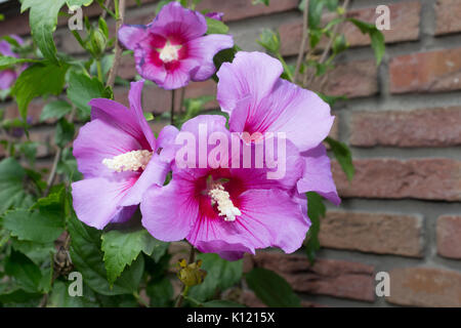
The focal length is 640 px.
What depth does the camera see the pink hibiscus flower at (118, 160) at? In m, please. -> 0.413
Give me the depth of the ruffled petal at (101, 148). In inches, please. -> 17.1
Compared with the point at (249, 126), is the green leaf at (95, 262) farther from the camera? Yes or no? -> yes
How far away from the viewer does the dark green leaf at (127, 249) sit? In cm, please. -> 41.0
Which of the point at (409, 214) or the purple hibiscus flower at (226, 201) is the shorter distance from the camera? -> purple hibiscus flower at (226, 201)
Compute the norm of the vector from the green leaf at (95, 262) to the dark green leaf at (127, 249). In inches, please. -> 3.1
